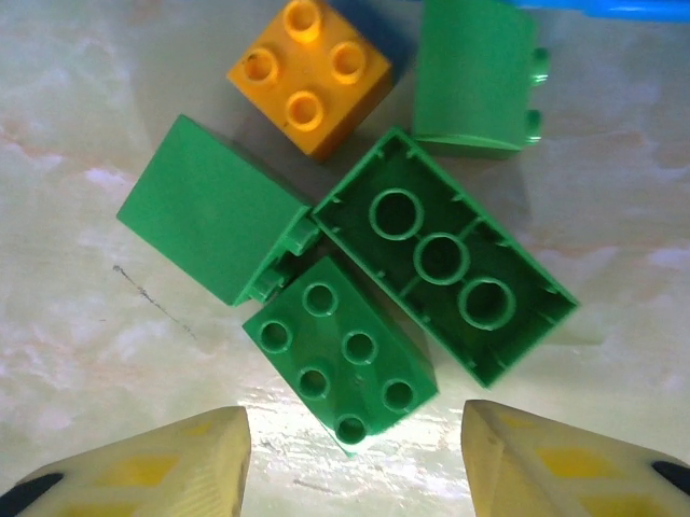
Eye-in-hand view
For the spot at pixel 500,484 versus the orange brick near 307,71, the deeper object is the orange brick near 307,71.
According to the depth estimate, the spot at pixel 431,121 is 9.5 centimetres from the camera.
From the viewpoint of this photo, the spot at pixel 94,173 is 13.9 centimetres away.
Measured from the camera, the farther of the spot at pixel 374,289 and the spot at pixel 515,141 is the spot at pixel 374,289.
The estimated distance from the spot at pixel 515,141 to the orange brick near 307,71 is 5.5 centimetres.
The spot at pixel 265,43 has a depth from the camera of 10.8 centimetres.
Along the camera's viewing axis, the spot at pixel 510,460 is 6.6 centimetres out.
